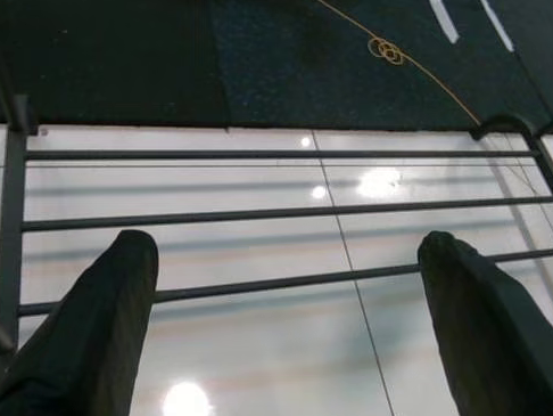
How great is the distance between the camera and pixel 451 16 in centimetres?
119.5

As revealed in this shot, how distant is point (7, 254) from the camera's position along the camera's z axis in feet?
1.709

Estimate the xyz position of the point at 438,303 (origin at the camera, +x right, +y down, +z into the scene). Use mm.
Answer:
(33, 20, 97)

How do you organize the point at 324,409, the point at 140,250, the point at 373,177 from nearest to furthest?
1. the point at 140,250
2. the point at 324,409
3. the point at 373,177

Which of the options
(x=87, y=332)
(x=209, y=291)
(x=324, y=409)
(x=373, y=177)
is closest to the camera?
(x=87, y=332)

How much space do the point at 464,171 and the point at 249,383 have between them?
0.661 m

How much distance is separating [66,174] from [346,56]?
0.646 meters

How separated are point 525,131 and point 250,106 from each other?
56.8cm

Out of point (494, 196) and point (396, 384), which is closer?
point (396, 384)

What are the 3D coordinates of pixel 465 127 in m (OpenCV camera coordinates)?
(0.427, -0.184, 1.057)

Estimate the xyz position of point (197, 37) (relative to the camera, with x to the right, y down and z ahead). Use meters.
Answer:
(-0.163, -0.349, 0.918)

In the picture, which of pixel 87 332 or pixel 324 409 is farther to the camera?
pixel 324 409

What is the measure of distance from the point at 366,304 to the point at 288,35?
1.927 ft

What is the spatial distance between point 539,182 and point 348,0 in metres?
0.616

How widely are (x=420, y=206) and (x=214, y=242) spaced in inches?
14.08

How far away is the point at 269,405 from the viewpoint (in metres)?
0.688

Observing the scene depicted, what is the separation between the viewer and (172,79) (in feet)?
2.833

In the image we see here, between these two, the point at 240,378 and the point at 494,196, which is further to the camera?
the point at 494,196

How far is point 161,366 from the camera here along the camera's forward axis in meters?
0.655

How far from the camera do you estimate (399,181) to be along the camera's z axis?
3.160ft

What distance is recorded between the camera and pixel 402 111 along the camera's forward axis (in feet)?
3.333

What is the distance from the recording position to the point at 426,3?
46.46 inches

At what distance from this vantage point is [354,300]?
0.811 meters
